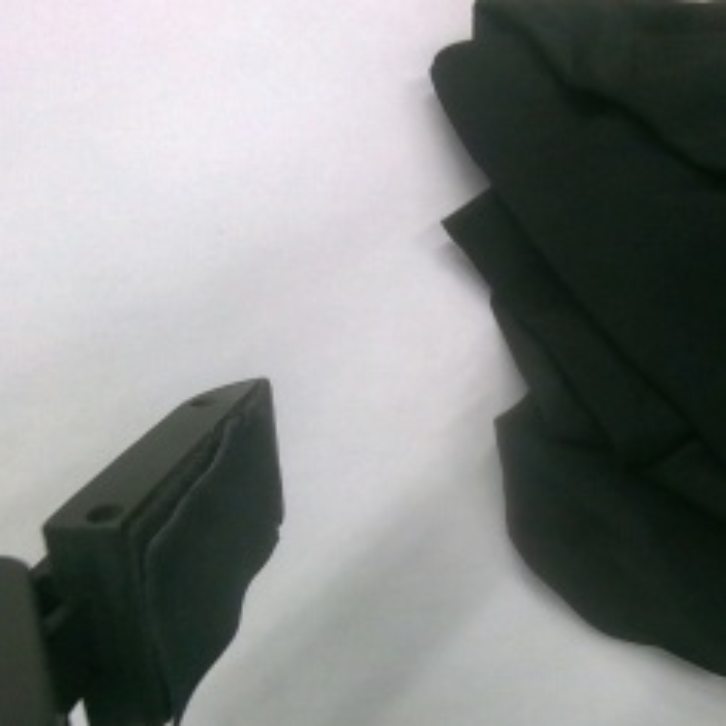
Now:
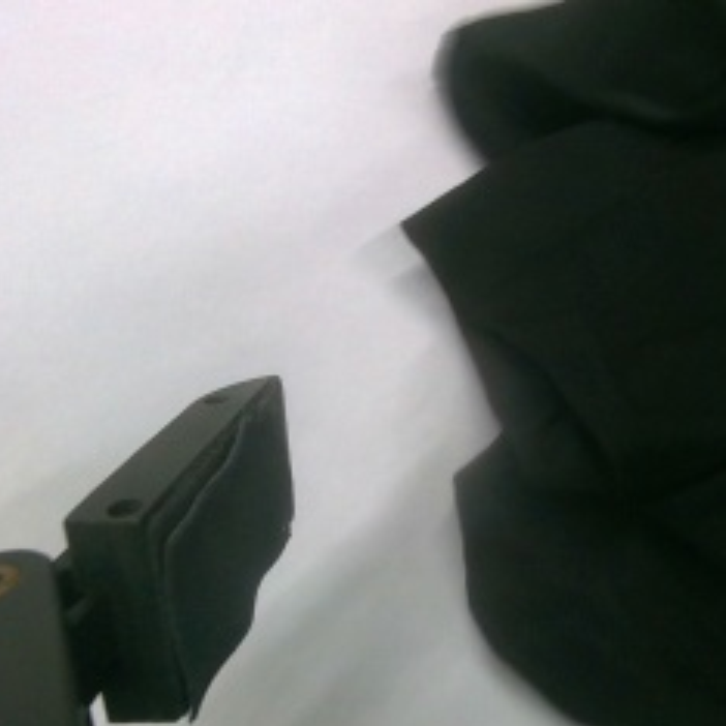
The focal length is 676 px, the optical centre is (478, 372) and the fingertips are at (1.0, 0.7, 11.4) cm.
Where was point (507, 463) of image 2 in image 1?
[535, 417]
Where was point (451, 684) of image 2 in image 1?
[494, 601]
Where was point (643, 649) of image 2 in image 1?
[665, 572]
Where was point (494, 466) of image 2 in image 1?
[526, 417]
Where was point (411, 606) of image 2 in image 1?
[458, 532]
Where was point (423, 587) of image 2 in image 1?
[469, 516]
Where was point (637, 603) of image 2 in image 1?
[659, 533]
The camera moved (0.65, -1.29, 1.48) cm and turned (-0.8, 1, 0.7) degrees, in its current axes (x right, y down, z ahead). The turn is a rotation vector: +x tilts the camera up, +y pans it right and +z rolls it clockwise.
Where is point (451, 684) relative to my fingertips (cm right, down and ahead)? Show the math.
Match in image 1: (494, 601)
Lens distortion: small
With the camera's turn undone = (494, 601) rotated by (0.8, -1, -0.7) degrees = (485, 590)
Shift in y = 590 - 684 = -94 px
Pixels from centre = 590 - 372 = 218 px
Depth = (focal length * move down - pixels from centre * move ahead) / shift = (676 * (-1.29) - 218 * 1.48) / (-94) = (-872.04 - 322.64) / (-94) = -1194.68 / (-94) = 12.7 cm
Right of the camera = (x - centre x) * depth / focal length = (451 - 478) * 12.7 / 676 = -0.5 cm
Down from the camera = (y - centre y) * depth / focal length = (684 - 372) * 12.7 / 676 = 5.9 cm
Offset = (right, down, depth) - fingertips = (-0.5, 5.9, 12.7) - (1.0, 0.7, 11.4) = (-1.5, 5.2, 1.3) cm
Would the fingertips close on that exact spot? no
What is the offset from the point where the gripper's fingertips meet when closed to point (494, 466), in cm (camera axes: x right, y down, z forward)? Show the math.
Match in image 1: (526, 417)
Lens distortion: small
With the camera's turn undone = (526, 417) rotated by (0.8, -1, -0.7) degrees = (515, 407)
Shift in y = 407 - 466 = -59 px
Pixels from centre = 407 - 372 = 35 px
Depth = (focal length * move down - pixels from centre * move ahead) / shift = (676 * (-1.29) - 35 * 1.48) / (-59) = (-872.04 - 51.8) / (-59) = -923.84 / (-59) = 15.7 cm
Right of the camera = (x - centre x) * depth / focal length = (494 - 478) * 15.7 / 676 = 0.4 cm
Down from the camera = (y - centre y) * depth / focal length = (466 - 372) * 15.7 / 676 = 2.2 cm
Offset = (right, down, depth) - fingertips = (0.4, 2.2, 15.7) - (1.0, 0.7, 11.4) = (-0.6, 1.5, 4.3) cm
Would the fingertips close on that exact spot? no
